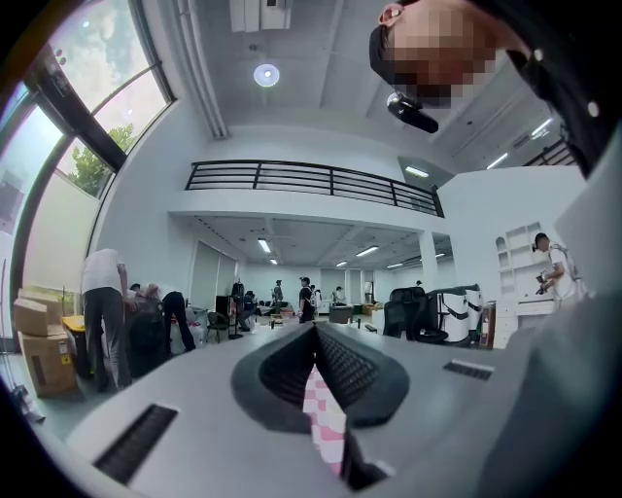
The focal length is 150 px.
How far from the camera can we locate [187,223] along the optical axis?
9.096 ft

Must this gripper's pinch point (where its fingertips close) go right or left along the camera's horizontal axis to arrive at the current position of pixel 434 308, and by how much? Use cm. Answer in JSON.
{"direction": "right", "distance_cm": 208.3}

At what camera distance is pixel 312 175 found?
2929mm

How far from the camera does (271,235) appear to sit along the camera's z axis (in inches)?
153.57

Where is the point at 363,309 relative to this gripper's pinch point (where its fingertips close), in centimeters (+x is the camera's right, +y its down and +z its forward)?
(250.2, 279.9, 628.2)

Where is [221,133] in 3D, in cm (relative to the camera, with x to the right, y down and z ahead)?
(-238.4, -308.6, 294.6)

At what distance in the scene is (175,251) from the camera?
2.444 metres

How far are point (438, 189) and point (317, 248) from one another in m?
4.159

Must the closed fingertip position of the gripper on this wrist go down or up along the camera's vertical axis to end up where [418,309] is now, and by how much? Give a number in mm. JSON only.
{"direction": "down", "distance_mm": 704}

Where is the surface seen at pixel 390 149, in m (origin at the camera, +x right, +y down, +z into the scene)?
(2.327, -2.929, 3.492)

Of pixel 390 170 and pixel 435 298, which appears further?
pixel 390 170

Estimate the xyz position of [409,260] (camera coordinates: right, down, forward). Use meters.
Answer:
(4.483, 0.495, 5.900)

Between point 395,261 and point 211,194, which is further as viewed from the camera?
point 395,261

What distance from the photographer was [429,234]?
276.6 cm

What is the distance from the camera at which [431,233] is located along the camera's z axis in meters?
2.782

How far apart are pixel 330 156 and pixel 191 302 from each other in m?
5.074

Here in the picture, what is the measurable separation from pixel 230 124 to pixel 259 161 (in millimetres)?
1785

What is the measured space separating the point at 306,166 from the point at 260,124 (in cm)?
192.7

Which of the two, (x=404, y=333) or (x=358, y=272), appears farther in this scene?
(x=358, y=272)

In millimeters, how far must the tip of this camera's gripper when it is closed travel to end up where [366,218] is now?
2772

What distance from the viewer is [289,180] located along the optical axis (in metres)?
2.837

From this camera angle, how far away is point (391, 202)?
3.083 metres

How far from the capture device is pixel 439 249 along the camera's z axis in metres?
4.335

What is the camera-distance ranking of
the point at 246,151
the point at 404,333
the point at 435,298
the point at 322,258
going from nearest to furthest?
the point at 404,333
the point at 435,298
the point at 246,151
the point at 322,258

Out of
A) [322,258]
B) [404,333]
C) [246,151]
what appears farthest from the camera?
[322,258]

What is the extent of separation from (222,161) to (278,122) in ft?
6.104

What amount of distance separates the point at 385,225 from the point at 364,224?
0.434 m
